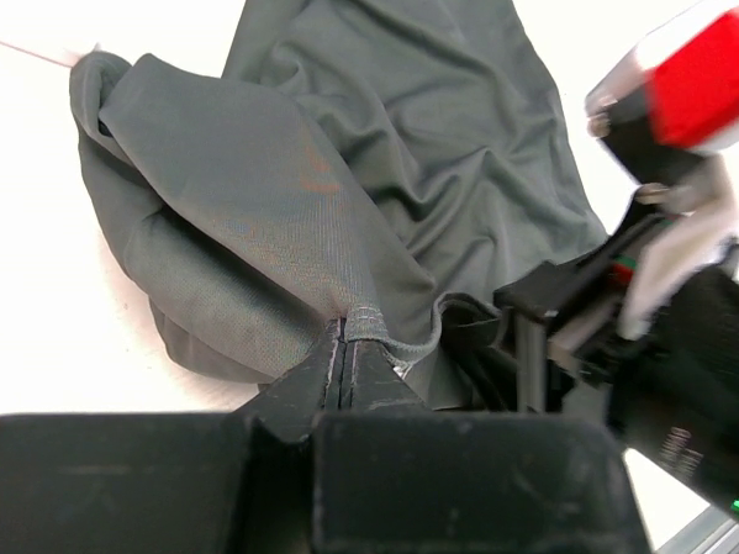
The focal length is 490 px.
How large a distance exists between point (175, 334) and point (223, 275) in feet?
0.168

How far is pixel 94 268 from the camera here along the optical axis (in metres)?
0.283

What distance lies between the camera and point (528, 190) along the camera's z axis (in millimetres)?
341

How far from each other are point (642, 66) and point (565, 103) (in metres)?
0.286

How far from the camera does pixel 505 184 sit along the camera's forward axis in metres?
0.343

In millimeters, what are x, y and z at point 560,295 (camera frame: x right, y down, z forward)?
(61, 6, 154)

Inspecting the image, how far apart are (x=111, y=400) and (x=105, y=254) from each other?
8.5 centimetres

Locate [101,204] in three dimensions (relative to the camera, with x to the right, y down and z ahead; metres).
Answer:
(-0.143, -0.039, 0.257)

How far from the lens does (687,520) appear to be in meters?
0.317

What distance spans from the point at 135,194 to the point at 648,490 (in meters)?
0.365

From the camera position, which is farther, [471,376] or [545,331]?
[471,376]

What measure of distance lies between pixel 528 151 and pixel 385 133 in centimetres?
12.2

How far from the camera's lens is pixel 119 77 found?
27.8 cm

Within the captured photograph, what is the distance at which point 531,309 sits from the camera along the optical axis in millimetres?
155

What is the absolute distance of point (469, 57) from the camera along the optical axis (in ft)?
1.175

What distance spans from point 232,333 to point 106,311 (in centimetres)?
10.5

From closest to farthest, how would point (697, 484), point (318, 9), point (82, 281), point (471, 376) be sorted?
point (697, 484) → point (471, 376) → point (82, 281) → point (318, 9)

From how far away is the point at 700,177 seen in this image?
5.43 inches

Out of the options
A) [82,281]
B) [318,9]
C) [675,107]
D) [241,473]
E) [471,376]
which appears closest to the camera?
[241,473]

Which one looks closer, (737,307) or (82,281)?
(737,307)

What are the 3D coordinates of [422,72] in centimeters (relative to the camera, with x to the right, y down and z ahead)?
(3.9, -15.1, 35.5)

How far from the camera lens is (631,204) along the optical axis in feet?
0.554

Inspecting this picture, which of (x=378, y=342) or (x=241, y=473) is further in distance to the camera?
(x=378, y=342)
